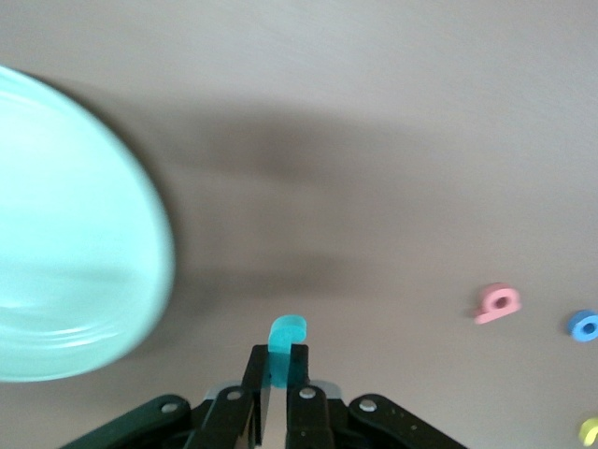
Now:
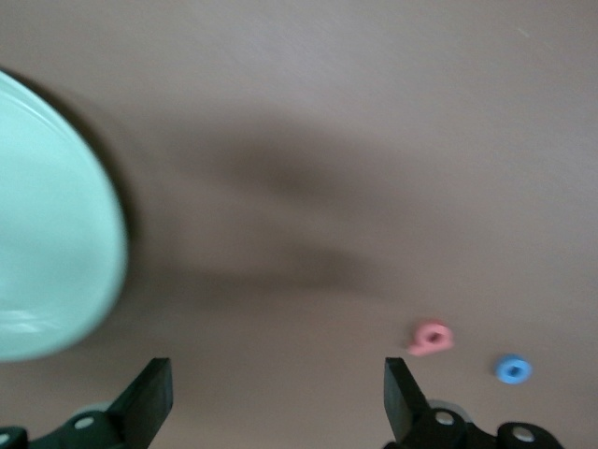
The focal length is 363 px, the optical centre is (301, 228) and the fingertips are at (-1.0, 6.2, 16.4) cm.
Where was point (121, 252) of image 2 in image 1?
[167, 254]
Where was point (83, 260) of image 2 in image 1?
[124, 271]
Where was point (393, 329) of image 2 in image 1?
[457, 300]
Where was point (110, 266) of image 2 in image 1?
[156, 271]
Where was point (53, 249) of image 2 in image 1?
[93, 262]
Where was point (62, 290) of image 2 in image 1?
[107, 302]
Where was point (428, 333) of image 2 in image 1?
[494, 298]
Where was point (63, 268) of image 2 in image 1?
[105, 281]
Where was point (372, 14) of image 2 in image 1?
out of view
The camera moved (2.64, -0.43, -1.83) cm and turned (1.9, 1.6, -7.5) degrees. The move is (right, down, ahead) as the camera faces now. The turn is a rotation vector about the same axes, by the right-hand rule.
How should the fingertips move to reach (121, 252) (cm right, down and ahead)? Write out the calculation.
Same point in image 1: (167, 254)
Lens distortion: small
Corrected for the turn = (167, 254) rotated by (-1.9, -1.6, 7.5) degrees = (152, 248)
Parallax in x = 152 - 121 = 31 px
Pixels from centre = 152 - 301 = -149 px
Depth = (focal length × move right - pixels from centre × move ahead) / parallax = (363 × 2.64 - (-149) × (-1.83)) / 31 = (958.32 - 272.67) / 31 = 685.65 / 31 = 22.1 cm
Right of the camera = (x - centre x) × depth / focal length = (121 - 301) × 22.1 / 363 = -11.0 cm
Down from the camera = (y - centre y) × depth / focal length = (252 - 228) × 22.1 / 363 = 1.5 cm
Offset = (right, down, depth) - fingertips = (-11.0, 1.5, 22.1) - (-1.0, 6.2, 16.4) = (-10.0, -4.7, 5.7) cm
If I closed now, would that point be between the fingertips? no
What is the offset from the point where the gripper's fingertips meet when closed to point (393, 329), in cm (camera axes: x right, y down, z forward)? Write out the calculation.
Same point in image 1: (457, 300)
Lens distortion: small
Corrected for the turn = (457, 300) rotated by (-1.9, -1.6, 7.5) degrees = (435, 331)
Parallax in x = 435 - 393 = 42 px
Pixels from centre = 435 - 301 = 134 px
Depth = (focal length × move right - pixels from centre × move ahead) / parallax = (363 × 2.64 - 134 × (-1.83)) / 42 = (958.32 - (-245.22)) / 42 = 1203.54 / 42 = 28.7 cm
Right of the camera = (x - centre x) × depth / focal length = (393 - 301) × 28.7 / 363 = 7.3 cm
Down from the camera = (y - centre y) × depth / focal length = (329 - 228) × 28.7 / 363 = 8.0 cm
Offset = (right, down, depth) - fingertips = (7.3, 8.0, 28.7) - (-1.0, 6.2, 16.4) = (8.3, 1.8, 12.3) cm
If I closed now, would that point be between the fingertips? no
